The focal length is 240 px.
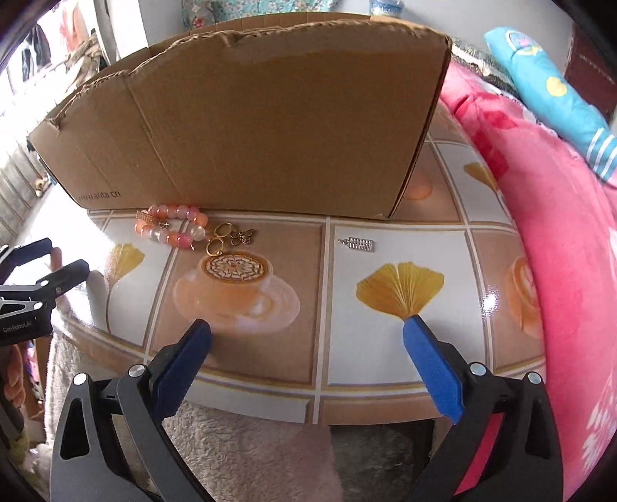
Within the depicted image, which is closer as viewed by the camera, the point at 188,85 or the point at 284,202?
the point at 188,85

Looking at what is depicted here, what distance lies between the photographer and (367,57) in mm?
60

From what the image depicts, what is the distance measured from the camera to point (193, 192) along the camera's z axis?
137 mm

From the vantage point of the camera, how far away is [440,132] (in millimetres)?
187

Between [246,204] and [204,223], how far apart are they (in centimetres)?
3.2

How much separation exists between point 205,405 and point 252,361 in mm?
36

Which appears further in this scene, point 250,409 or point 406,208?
point 406,208

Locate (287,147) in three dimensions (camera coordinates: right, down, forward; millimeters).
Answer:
(-9, -50, 103)

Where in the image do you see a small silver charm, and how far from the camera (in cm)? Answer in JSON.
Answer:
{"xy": [358, 244], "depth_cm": 13.7}

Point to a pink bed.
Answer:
(559, 239)

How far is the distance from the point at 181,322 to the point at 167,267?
0.039 m

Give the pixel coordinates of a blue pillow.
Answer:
(548, 85)

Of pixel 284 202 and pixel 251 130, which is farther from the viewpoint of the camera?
pixel 284 202

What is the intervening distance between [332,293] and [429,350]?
5.9cm

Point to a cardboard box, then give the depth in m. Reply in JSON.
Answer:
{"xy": [251, 116], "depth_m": 0.088}

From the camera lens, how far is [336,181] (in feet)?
0.390

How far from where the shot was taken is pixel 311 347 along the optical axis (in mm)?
110

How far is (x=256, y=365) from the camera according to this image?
10.6 cm

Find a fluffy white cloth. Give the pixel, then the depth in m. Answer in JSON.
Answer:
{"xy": [231, 444], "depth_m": 0.089}

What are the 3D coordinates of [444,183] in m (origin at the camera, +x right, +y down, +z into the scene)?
(0.107, -0.055, 0.155)

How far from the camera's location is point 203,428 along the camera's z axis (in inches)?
3.64

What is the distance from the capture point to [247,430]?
0.296 ft
